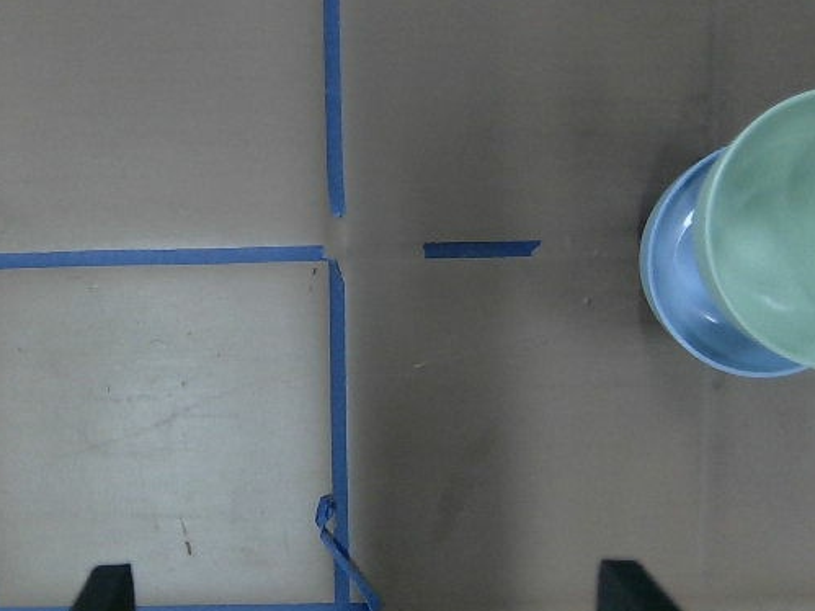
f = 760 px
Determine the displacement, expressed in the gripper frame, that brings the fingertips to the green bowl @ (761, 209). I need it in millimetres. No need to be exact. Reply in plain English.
The TCP reaches the green bowl @ (761, 209) after a tool-frame translation of 210 mm right, 78 mm up and 220 mm forward.
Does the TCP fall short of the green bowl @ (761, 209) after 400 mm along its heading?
no
